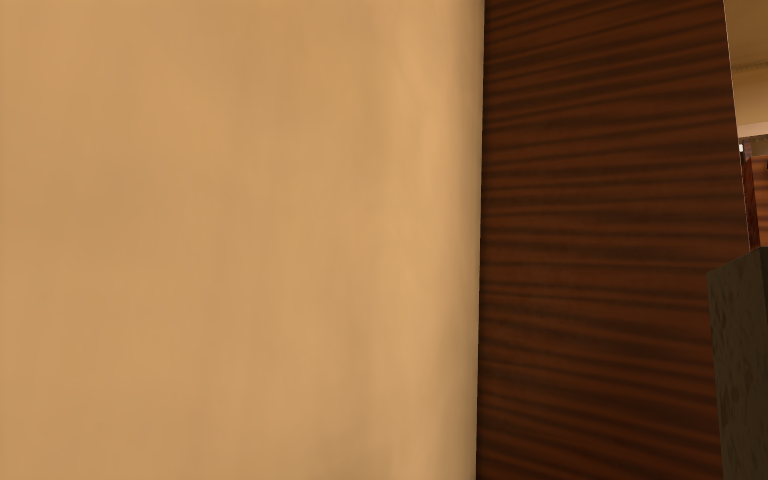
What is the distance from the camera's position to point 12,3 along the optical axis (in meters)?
0.28

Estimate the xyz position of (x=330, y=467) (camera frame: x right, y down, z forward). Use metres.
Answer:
(-0.081, 0.342, 0.564)

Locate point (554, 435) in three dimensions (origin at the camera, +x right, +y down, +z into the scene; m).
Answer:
(0.474, 0.543, 1.042)

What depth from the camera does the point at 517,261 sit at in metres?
1.18

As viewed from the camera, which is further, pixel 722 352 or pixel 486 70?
pixel 486 70

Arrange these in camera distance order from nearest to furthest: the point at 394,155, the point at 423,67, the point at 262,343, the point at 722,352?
the point at 262,343, the point at 722,352, the point at 394,155, the point at 423,67

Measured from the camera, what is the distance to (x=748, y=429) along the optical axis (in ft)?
1.41

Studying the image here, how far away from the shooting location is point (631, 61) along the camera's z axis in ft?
3.64

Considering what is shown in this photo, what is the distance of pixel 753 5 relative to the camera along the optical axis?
2481mm

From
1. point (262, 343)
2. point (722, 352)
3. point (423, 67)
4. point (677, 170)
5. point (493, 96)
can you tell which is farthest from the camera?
point (493, 96)

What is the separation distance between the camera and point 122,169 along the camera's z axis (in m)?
0.34

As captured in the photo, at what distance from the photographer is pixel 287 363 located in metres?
0.50

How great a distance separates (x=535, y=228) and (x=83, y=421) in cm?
113.5

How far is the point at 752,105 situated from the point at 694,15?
2885 mm

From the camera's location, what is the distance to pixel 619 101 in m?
1.11

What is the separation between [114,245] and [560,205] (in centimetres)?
112.7

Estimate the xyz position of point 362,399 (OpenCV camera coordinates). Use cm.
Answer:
(-3.7, 27.3, 64.1)

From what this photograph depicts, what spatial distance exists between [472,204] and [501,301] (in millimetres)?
320

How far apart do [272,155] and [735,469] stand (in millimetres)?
723

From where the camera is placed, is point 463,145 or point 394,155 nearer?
point 394,155

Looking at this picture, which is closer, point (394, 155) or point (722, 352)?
point (722, 352)

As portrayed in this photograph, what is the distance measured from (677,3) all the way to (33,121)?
1483mm

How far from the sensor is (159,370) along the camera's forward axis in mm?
358
